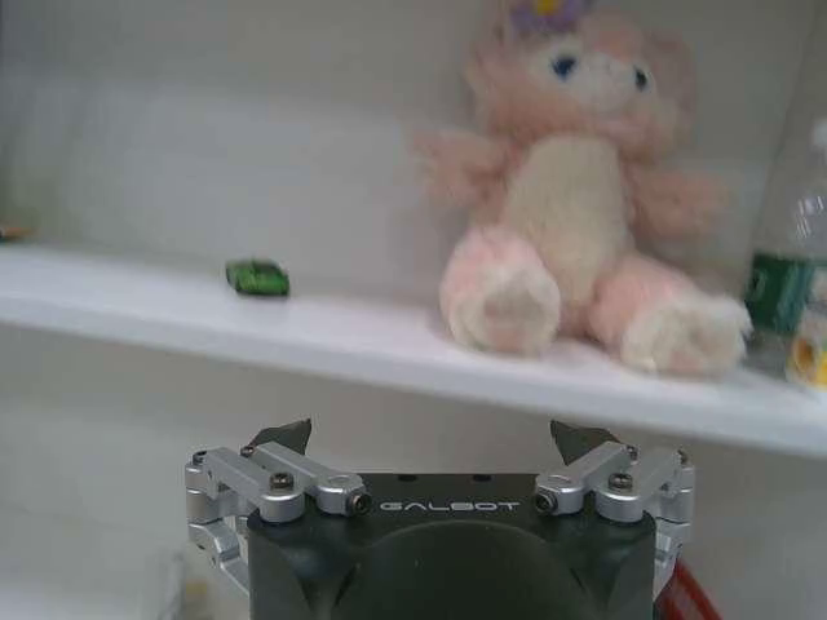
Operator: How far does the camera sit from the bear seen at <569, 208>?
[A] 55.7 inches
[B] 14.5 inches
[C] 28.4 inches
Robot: B
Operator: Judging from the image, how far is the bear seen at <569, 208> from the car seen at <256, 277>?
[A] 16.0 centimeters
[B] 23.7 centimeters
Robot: B
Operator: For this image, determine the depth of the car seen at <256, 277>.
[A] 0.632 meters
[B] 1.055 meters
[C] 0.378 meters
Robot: C
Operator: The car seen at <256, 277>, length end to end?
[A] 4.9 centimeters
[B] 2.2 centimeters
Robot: A
